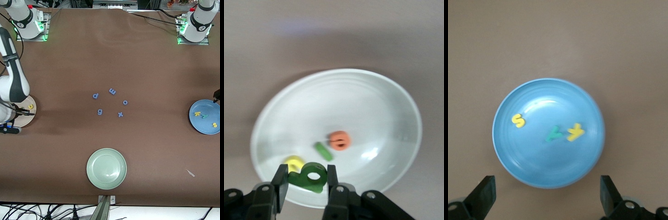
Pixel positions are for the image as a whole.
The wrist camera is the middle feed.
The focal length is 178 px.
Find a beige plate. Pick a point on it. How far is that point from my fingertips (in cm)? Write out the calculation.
Where the fingertips would meet: pixel (308, 175), depth ≈ 16.4 cm
Beige plate: pixel (355, 101), depth ≈ 20.4 cm
Ahead = object depth - fingertip depth = 20.4 - 16.4 = 4.0 cm
Right of the fingertips ≈ 5.2 cm
Down from the fingertips ≈ -7.1 cm
Total distance = √(ahead² + right² + down²) = √(4.0² + 5.2² + (-7.1)²) = 9.7 cm
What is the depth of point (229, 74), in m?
0.18
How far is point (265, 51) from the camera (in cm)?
17.6
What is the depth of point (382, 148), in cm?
23.9
